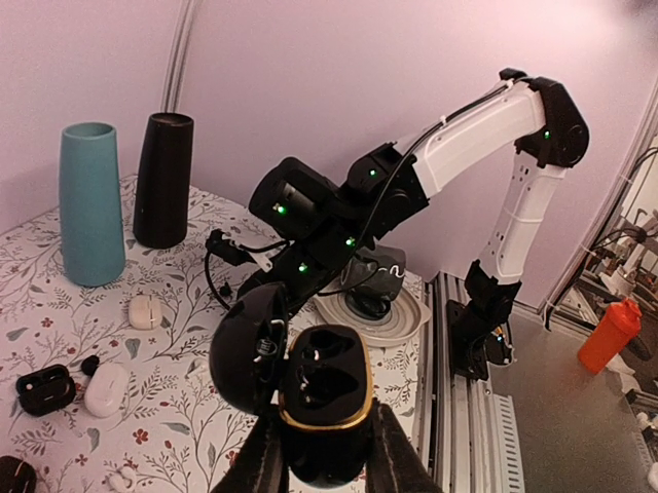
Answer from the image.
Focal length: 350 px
pixel (68, 410) further than 100 millimeters from cam
Format: JSON
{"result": true}
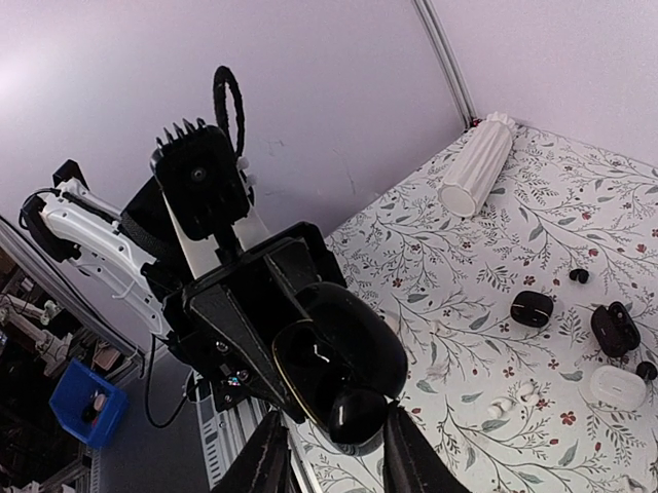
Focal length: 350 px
pixel (353, 245) further than 400 millimeters from cam
Format: JSON
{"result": true}
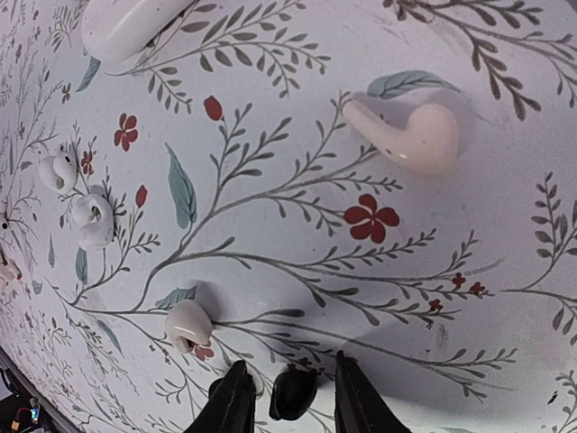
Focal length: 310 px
pixel (71, 69) further than 290 millimeters from cam
Format: JSON
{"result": false}
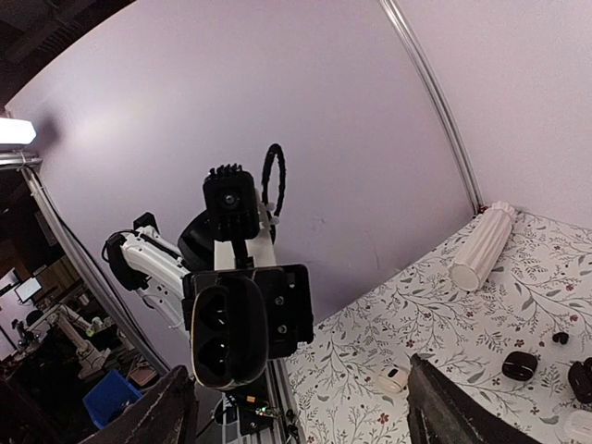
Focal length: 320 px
pixel (383, 68) further than 500 millimeters from cam
Format: JSON
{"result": true}
